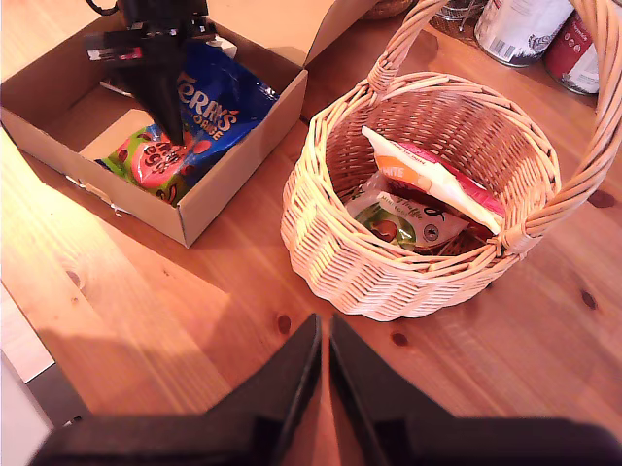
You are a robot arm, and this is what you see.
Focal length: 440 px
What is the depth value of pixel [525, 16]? around 0.532 m
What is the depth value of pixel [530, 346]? around 0.404 m
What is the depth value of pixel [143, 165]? around 0.392 m
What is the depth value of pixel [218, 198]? around 0.395 m
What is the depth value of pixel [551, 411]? around 0.378 m
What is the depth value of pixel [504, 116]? around 0.378 m
